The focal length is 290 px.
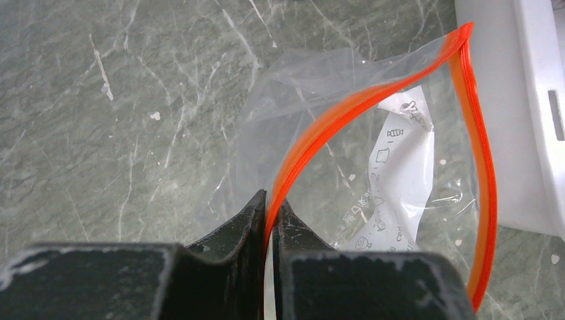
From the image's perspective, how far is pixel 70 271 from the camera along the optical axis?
3.3 centimetres

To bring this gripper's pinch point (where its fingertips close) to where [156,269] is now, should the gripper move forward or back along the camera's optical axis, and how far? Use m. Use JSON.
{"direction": "back", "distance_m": 0.116}

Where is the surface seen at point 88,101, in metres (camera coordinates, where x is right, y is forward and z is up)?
(-0.254, 0.375, 0.080)

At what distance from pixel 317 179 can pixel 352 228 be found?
6.9 cm

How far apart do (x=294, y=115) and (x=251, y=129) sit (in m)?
0.06

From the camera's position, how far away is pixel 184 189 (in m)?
0.35

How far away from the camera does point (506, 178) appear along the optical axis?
0.901 ft

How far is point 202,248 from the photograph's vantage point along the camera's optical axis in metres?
0.08

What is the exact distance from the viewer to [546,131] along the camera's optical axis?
20.2 centimetres

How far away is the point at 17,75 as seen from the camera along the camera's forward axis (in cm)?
38.4

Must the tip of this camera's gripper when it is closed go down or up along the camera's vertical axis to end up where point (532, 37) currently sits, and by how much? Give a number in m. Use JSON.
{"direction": "up", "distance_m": 0.111}

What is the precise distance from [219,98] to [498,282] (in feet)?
1.29

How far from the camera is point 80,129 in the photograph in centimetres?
36.8

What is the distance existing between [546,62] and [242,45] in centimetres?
31.1

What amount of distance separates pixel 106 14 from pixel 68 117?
0.501 feet

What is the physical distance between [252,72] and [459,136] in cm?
27.0

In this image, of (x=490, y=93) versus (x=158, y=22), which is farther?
(x=158, y=22)

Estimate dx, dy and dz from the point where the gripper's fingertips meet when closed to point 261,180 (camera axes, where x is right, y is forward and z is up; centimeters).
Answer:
(-1.8, 20.0, -0.5)

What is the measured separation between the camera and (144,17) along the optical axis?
393 millimetres

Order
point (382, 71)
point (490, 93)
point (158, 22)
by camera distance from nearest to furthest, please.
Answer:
1. point (490, 93)
2. point (382, 71)
3. point (158, 22)

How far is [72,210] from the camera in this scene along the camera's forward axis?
0.35 meters

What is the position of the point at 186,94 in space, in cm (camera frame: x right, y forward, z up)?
(-12.4, 37.1, 8.7)

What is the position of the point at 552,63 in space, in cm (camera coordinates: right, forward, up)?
(20.0, 21.1, 7.3)

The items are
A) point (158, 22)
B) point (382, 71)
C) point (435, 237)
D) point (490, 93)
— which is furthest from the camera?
point (158, 22)

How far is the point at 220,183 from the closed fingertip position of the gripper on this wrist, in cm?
21.2

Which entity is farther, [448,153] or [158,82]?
[158,82]

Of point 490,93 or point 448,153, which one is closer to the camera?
point 490,93
